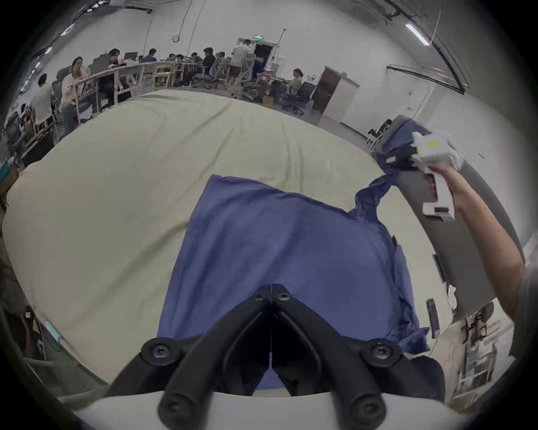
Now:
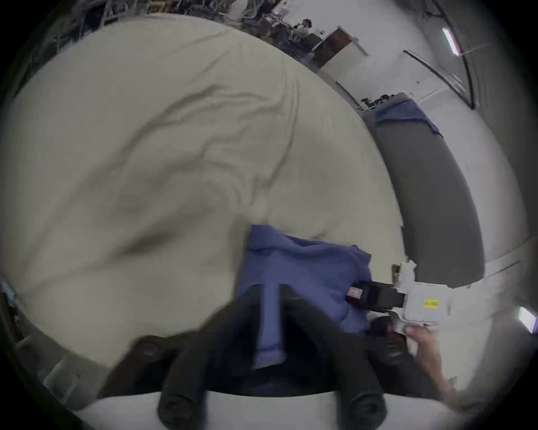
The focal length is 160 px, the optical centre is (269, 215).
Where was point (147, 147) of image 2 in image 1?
[178, 248]
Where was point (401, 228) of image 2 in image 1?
[434, 256]
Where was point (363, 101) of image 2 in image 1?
[370, 133]
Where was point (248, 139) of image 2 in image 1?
[260, 228]
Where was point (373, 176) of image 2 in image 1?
[392, 217]
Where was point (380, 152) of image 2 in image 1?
[397, 185]
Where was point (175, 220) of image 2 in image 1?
[206, 306]
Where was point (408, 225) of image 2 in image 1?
[439, 251]
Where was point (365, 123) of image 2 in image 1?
[374, 159]
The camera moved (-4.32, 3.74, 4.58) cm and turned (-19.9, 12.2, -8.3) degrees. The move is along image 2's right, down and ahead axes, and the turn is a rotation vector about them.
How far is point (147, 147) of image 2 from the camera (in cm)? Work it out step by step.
Same point in image 1: (178, 248)
Lens distortion: too large to triangulate
Depth by eye: about 14.7 cm
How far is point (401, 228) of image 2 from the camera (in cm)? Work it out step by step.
Same point in image 1: (434, 256)
Lens distortion: too large to triangulate
Depth by eye: about 68.9 cm
